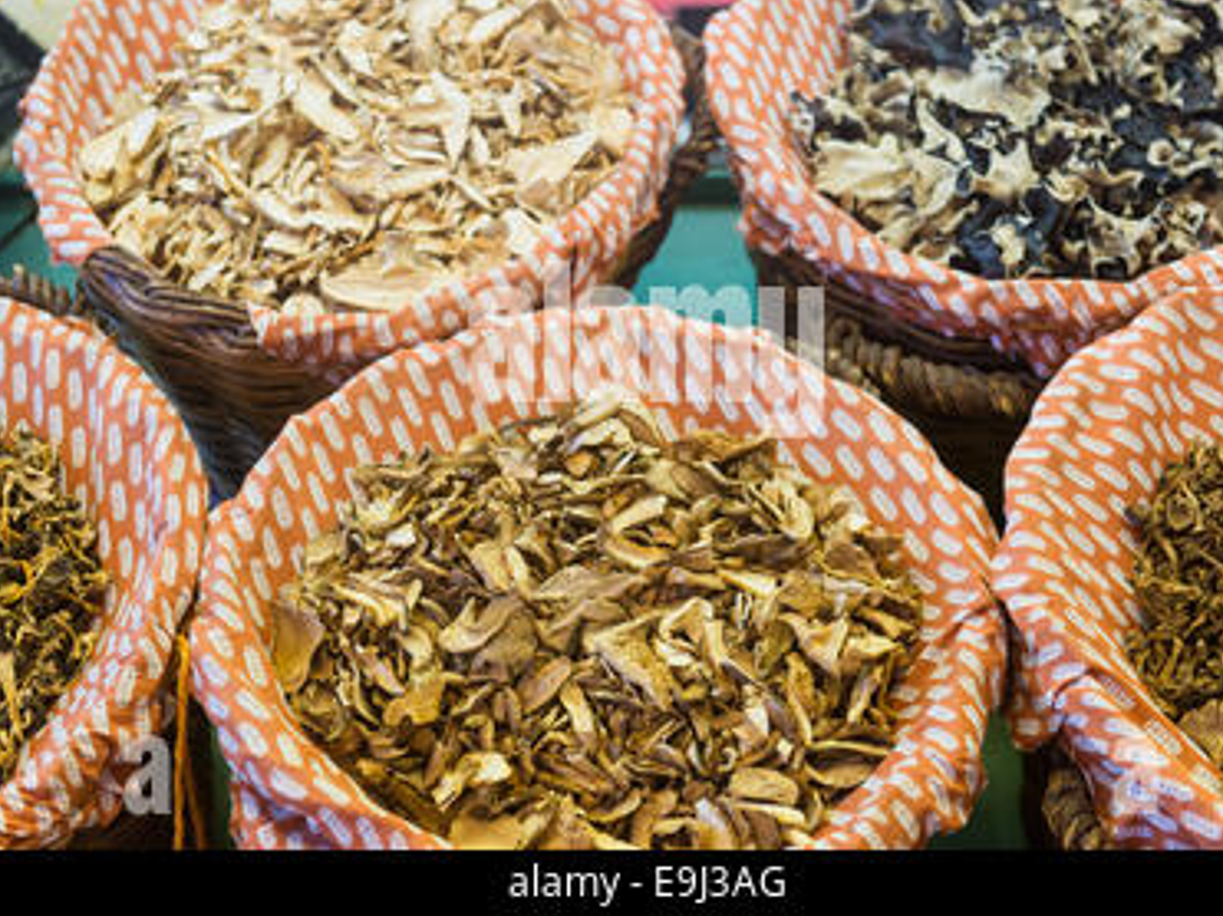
Distance of the basket of dried mushroom at [601, 604] from the lens (centimetres)? Reply in plain English.

The basket of dried mushroom at [601, 604] appears at a camera distance of 99.1 centimetres.

From where the camera is, is the fabric basket liner at [542, 387] the more distant one compared to pixel [103, 719]?

yes

How far off is pixel [311, 561] from whoever took this picture (centimetres)? Reply in plain English.

Seen from the camera, pixel [311, 561] lies at a depth of 102.7 centimetres.

Tell me the distance from the viewpoint to pixel [997, 74]. (Unit: centimetres) Reply in plain English.

The distance from the camera to pixel [997, 74] comes out to 124.6 centimetres.

Find the depth of pixel [14, 601]. (Unit: centimetres) Reply in plain English.

Pixel [14, 601] lies at roughly 102.1 centimetres from the camera.

